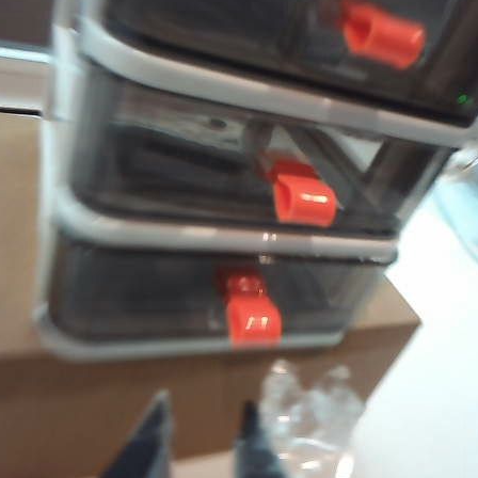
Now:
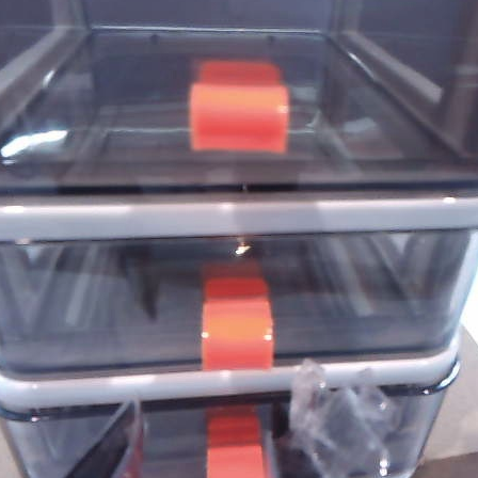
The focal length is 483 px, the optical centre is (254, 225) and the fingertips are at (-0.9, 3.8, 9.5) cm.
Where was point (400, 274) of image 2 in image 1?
[365, 181]
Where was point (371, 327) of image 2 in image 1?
[339, 214]
